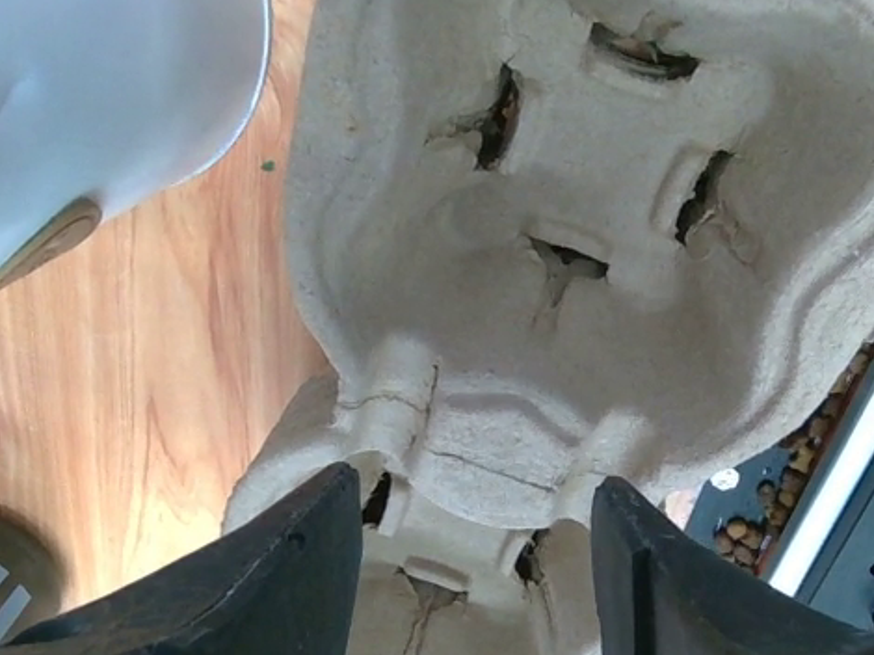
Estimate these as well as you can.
gripper pushed 100 millimetres where it points... still short of the cup tray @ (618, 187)?
Answer: Nope.
how much to nudge the hand left or right for the cup tray
(Unit: millimeters)
Answer: Right by 30 millimetres.
